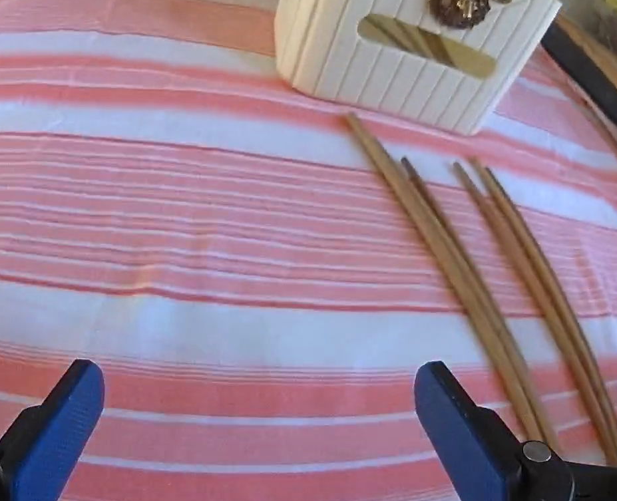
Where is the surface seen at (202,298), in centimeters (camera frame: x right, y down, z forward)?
(-4.0, 1.8, 15.1)

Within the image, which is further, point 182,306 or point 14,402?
point 182,306

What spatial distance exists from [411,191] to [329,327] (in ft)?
0.317

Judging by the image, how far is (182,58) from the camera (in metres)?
0.230

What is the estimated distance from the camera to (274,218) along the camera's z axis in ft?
0.598

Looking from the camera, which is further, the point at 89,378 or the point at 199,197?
the point at 199,197

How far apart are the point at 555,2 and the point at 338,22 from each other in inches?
5.55

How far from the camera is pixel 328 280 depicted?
17.3cm

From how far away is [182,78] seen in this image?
0.219 metres

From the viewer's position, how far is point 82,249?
0.145 meters

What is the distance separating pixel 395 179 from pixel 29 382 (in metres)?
0.196

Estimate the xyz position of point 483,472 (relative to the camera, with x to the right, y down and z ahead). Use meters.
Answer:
(0.039, 0.046, 0.073)

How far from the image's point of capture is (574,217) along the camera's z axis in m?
0.276

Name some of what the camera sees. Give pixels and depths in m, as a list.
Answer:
- cream ribbed utensil holder (401, 32): 0.209 m

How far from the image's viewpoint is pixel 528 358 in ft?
0.607

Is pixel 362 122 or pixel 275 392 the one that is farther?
pixel 362 122

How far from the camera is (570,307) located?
0.214 metres

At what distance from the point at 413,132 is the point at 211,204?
0.484ft
